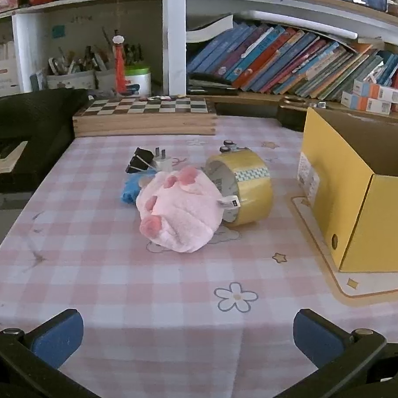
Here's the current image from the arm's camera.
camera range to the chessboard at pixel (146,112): 61 cm
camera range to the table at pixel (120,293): 30 cm
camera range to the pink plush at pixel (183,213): 31 cm
